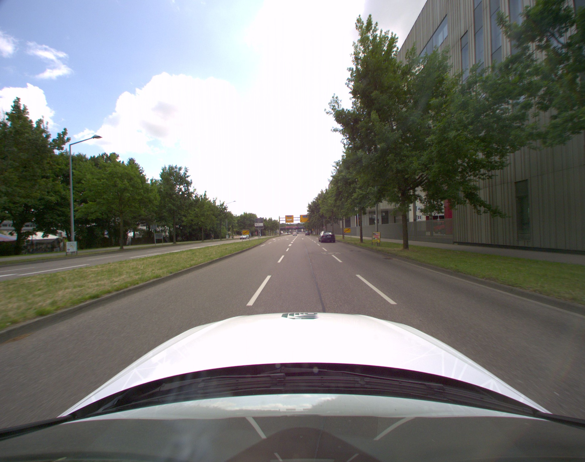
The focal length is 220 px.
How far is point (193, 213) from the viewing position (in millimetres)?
41259

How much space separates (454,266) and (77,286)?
36.0 feet

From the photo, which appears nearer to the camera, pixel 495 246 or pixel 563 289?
pixel 563 289

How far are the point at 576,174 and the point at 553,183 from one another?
0.99 metres

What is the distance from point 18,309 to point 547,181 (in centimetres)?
2000

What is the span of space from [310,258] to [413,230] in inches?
754

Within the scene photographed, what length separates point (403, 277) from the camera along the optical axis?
6.82 m

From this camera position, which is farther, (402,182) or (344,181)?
(344,181)

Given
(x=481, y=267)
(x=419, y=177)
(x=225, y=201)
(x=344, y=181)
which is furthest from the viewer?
(x=225, y=201)

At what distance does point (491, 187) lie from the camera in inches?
589

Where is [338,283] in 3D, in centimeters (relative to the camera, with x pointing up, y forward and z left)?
(-152, 630, -120)

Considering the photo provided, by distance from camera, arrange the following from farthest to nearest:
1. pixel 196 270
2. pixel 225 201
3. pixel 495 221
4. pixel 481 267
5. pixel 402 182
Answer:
pixel 225 201 → pixel 495 221 → pixel 402 182 → pixel 196 270 → pixel 481 267

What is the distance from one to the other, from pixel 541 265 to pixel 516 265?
1.28 meters

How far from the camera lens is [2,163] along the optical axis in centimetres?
1332

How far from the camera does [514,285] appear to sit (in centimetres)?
520

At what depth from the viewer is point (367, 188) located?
2097 cm

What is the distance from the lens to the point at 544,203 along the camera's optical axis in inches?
465

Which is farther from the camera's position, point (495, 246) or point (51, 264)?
point (495, 246)

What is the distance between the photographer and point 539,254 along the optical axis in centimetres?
1079

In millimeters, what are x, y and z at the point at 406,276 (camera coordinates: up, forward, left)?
(-1465, 6936, -3477)

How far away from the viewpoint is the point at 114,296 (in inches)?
191

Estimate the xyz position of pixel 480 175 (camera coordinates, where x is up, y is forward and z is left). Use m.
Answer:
(3.20, 13.10, -11.01)

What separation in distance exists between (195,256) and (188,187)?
2770 centimetres
